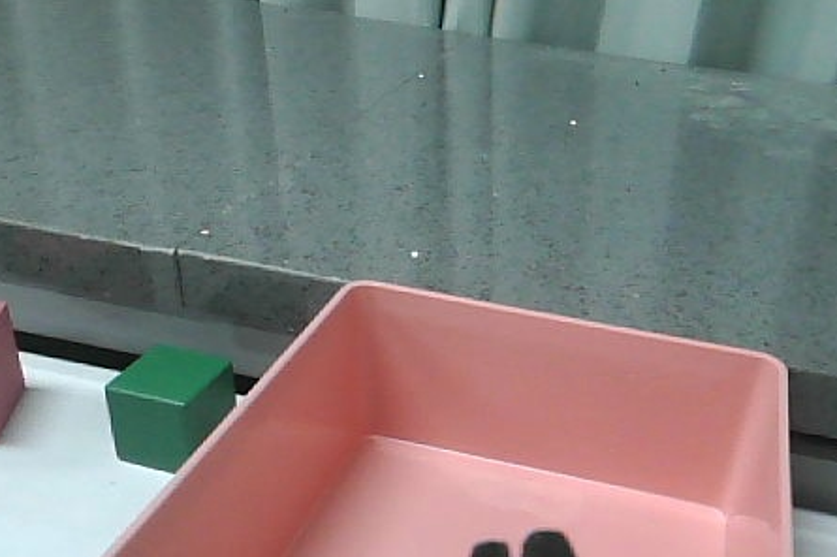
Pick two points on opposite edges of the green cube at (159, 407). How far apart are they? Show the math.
Real span ≈ 7.3 cm
Edge pixels: (117, 454), (208, 354)
Apparent span = √((208 - 117)² + (454 - 354)²) = 135 px
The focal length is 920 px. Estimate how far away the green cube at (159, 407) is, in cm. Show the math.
Depth = focal length × real span / apparent span = 920 × 7.3 / 135 = 49.7 cm
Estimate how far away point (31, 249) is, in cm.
55.5
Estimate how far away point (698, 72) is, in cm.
102.9
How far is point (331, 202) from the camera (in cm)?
62.0
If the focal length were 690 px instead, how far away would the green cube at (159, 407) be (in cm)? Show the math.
Depth = focal length × real span / apparent span = 690 × 7.3 / 135 = 37.3 cm
